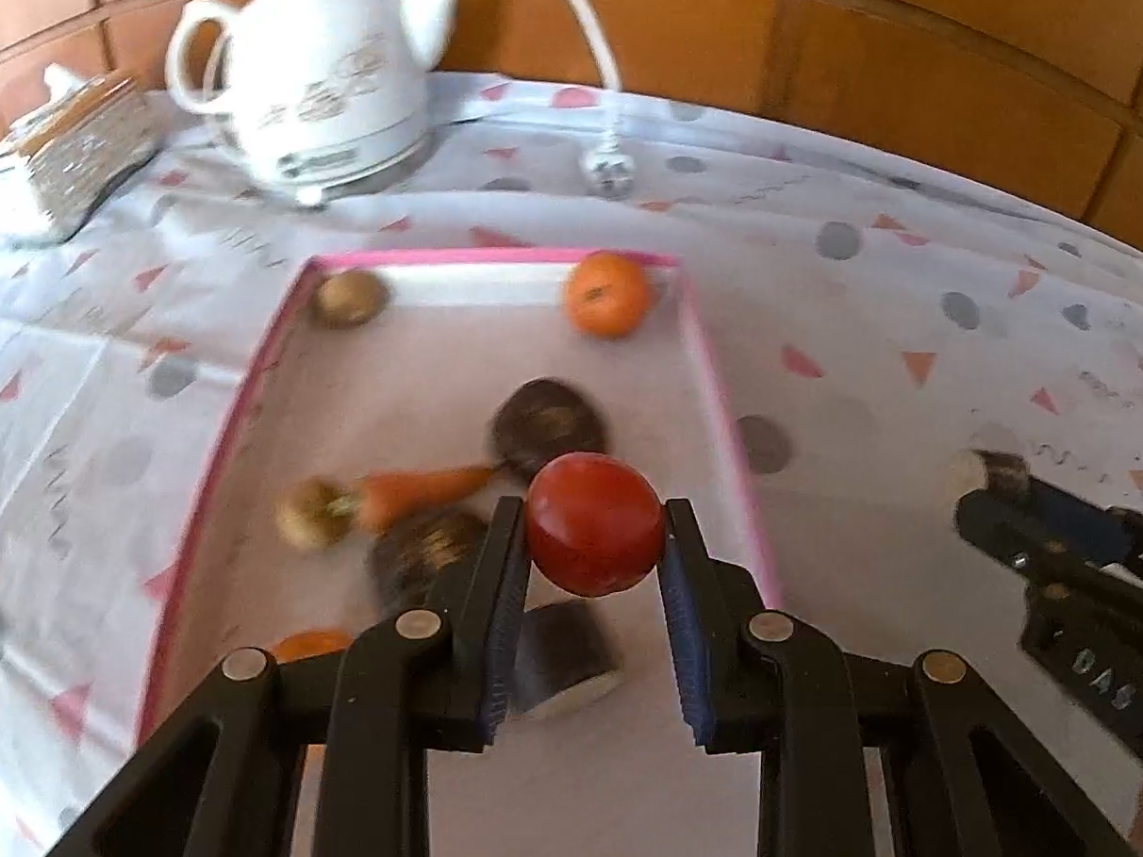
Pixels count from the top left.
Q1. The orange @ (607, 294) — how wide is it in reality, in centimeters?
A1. 4.2 cm.

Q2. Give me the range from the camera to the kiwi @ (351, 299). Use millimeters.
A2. 258 mm.

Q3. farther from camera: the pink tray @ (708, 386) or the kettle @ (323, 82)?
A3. The kettle.

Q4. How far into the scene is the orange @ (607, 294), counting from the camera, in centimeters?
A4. 25.1 cm.

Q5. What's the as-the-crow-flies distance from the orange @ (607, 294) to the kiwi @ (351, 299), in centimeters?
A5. 12.1 cm.

